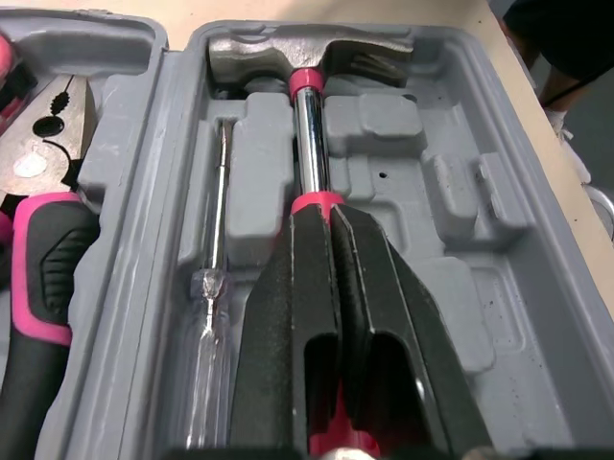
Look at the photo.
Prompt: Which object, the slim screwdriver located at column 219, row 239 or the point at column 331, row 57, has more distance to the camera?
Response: The point at column 331, row 57.

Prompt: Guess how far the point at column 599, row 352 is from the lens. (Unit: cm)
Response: About 9.2 cm.

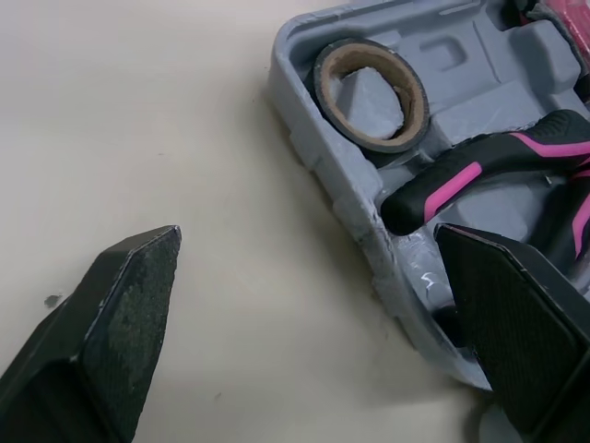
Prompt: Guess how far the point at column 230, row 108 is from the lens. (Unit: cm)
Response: About 11.2 cm.

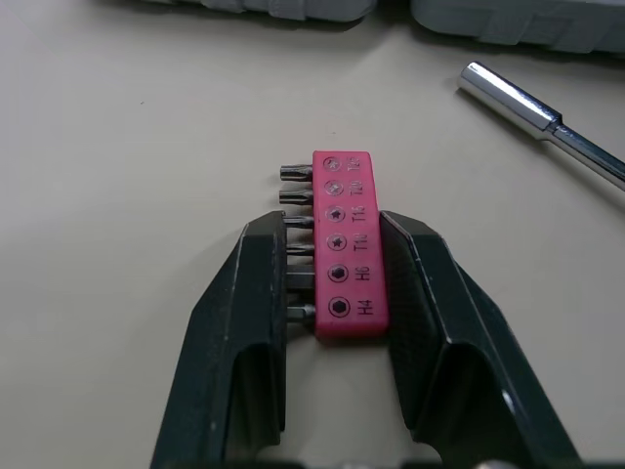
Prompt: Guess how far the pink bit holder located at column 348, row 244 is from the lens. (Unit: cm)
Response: About 9.0 cm.

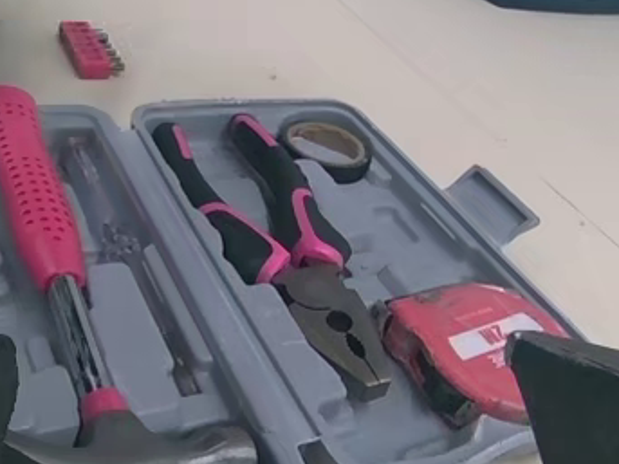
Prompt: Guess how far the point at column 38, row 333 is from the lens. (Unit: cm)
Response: About 19.9 cm.

